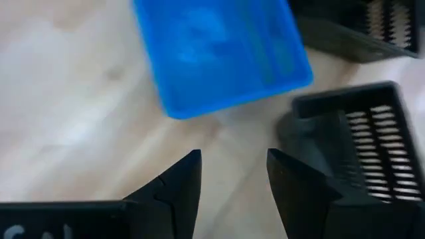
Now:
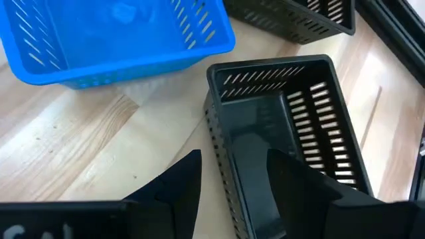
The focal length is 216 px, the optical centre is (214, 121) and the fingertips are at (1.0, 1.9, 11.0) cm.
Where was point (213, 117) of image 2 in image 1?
[287, 136]
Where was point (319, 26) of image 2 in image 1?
[382, 50]
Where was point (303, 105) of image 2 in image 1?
[365, 124]
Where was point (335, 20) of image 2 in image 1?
[400, 46]
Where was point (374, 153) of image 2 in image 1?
out of view
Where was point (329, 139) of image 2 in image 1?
[392, 158]
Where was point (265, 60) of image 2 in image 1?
[339, 90]
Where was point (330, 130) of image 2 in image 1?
[393, 149]
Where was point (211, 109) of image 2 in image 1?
[286, 129]
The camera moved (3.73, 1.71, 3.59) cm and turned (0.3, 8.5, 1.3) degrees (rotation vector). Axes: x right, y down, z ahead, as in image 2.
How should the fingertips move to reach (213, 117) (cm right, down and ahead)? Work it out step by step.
Match in image 1: (287, 136)
Lens distortion: small
With the camera's turn undone = (287, 136) rotated by (-0.3, -8.5, -1.3) degrees = (253, 135)
Parallax in x = 253 - 213 = 40 px
Pixels from centre = 253 - 214 = 39 px
Depth = (focal length * move right - pixels from centre * move ahead) / parallax = (216 * 3.73 - 39 * 3.59) / 40 = (805.68 - 140.01) / 40 = 665.67 / 40 = 16.6 cm
Right of the camera = (x - centre x) * depth / focal length = (213 - 214) * 16.6 / 216 = -0.1 cm
Down from the camera = (y - centre y) * depth / focal length = (117 - 121) * 16.6 / 216 = -0.3 cm
From the fingertips = (right, down, depth) - fingertips = (-0.1, -0.3, 16.6) - (1.0, 1.9, 11.0) = (-1.1, -2.2, 5.6) cm
Is that point where the fingertips would close? no
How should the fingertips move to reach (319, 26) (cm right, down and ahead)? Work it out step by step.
Match in image 1: (382, 50)
Lens distortion: small
With the camera's turn undone = (382, 50) rotated by (-0.3, -8.5, -1.3) degrees = (334, 55)
Parallax in y = 55 - 26 = 29 px
Pixels from centre = 55 - 121 = -66 px
Depth = (focal length * move down - pixels from centre * move ahead) / parallax = (216 * 1.71 - (-66) * 3.59) / 29 = (369.36 - (-236.94)) / 29 = 606.3 / 29 = 20.9 cm
Right of the camera ≈ 10.3 cm
Down from the camera ≈ -9.3 cm
From the fingertips = (right, down, depth) - fingertips = (10.3, -9.3, 20.9) - (1.0, 1.9, 11.0) = (9.3, -11.2, 9.9) cm
Is that point where the fingertips would close? no
